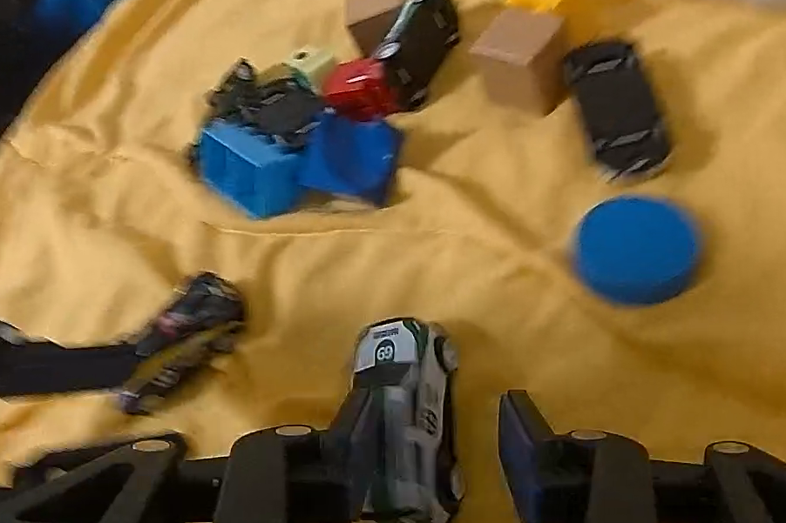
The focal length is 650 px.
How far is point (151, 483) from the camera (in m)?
0.077
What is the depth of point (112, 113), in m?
0.360
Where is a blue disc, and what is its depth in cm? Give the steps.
Location: (634, 247)
Endpoints: (574, 250), (700, 250)
Size in pixels = 700 - 574 = 126 px
Actual size ≈ 3.9 cm
Distance from the camera = focal length · actual size / size in pixels = 650 · 3.9 / 126 = 20.1 cm
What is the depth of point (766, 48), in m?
0.230
